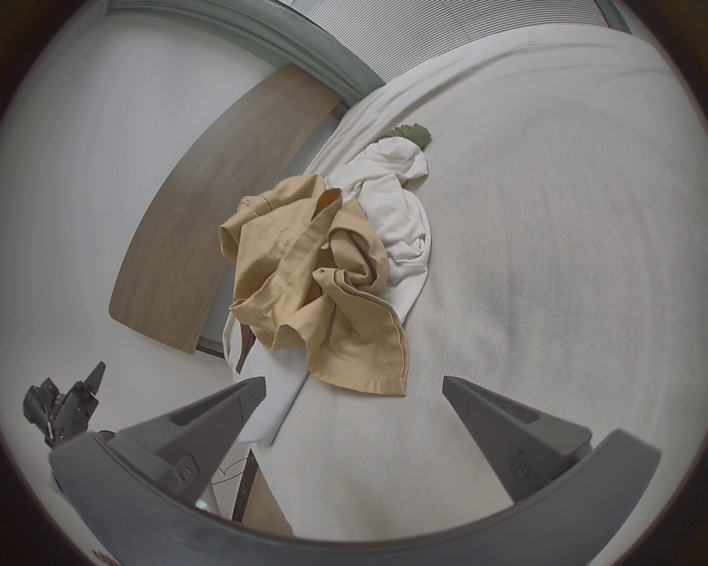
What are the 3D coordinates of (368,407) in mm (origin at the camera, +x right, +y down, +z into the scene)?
(14, 110, 151)

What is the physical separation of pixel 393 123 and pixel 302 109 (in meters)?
0.741

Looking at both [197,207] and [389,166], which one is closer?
[389,166]

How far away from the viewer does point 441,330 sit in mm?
138

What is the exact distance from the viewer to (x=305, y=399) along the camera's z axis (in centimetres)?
20.8

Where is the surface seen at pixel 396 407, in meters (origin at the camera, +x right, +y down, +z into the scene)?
(0.035, 0.099, 0.135)

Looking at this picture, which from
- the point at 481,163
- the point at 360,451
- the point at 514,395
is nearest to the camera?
the point at 514,395

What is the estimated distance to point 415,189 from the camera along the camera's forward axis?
22.0cm

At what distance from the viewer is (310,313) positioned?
0.551ft

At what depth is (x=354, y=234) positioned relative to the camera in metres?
0.153

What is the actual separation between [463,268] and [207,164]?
2.954 ft

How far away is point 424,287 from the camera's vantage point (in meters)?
0.165

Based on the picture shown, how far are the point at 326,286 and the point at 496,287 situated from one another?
0.438 ft

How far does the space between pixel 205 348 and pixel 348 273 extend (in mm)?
784

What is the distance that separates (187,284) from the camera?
1.839 ft

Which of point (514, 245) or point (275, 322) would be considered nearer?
point (514, 245)

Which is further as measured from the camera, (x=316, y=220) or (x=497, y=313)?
(x=316, y=220)

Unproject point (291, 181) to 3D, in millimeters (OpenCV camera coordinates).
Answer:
(-98, -160, 272)

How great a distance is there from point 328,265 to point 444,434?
0.555 feet

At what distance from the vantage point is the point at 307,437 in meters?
0.180

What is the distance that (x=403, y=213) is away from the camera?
0.624 ft

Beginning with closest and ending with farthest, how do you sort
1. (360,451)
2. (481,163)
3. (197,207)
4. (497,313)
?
(497,313), (360,451), (481,163), (197,207)

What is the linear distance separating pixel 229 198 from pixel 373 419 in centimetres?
82.5
